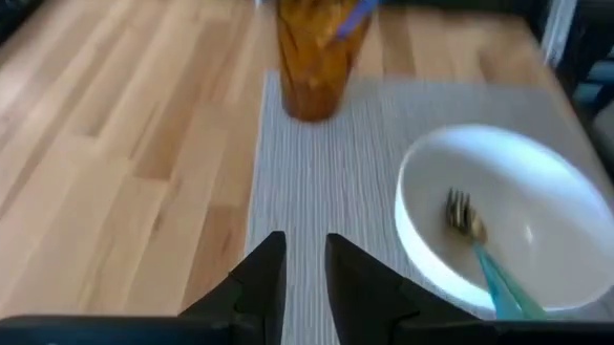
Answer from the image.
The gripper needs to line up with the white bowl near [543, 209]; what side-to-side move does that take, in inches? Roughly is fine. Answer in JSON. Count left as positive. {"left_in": -8}
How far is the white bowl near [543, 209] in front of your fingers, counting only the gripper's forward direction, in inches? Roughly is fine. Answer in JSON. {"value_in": 6}
